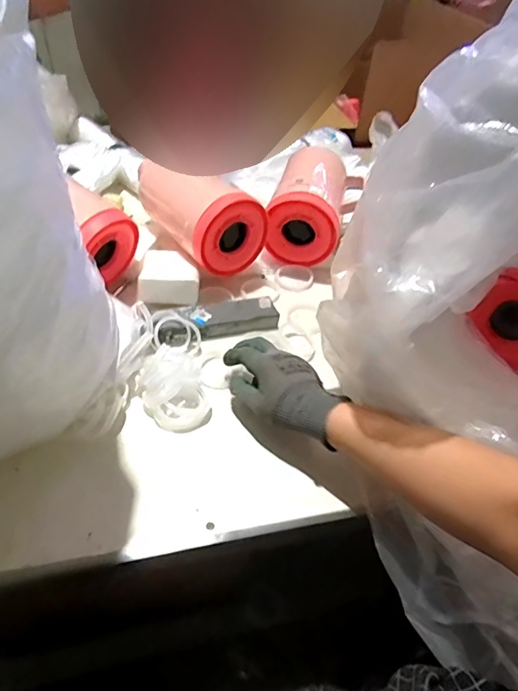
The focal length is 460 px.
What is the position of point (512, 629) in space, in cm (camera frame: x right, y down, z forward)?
(28.7, 32.2, 52.0)

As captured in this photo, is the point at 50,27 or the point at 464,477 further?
the point at 50,27

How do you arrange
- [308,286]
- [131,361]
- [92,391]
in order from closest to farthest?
[92,391], [131,361], [308,286]

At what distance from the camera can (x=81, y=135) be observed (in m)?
1.064

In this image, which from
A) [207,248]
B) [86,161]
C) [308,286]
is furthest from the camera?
[86,161]

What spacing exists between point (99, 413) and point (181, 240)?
335 mm

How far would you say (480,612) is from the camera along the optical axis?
1.625 feet

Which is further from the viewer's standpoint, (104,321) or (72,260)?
(104,321)

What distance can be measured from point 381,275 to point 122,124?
148.9 centimetres

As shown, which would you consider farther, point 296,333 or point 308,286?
point 308,286

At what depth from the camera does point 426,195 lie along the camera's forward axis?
0.379 m

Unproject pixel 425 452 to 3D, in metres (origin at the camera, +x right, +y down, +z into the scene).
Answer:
(0.156, 0.101, 0.434)

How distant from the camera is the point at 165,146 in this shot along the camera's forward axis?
162.3 centimetres

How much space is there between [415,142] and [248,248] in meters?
0.398

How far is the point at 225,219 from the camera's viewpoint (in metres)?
0.705

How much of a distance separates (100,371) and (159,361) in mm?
82

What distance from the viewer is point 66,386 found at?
1.569ft

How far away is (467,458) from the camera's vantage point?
415mm

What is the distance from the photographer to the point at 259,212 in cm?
74.1

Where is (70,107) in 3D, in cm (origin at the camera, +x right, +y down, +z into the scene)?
(-41.1, -52.0, 101.2)

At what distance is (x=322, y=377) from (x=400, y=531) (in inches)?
9.79

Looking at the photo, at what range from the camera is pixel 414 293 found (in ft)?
1.248

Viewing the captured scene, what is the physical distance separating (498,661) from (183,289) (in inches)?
23.77
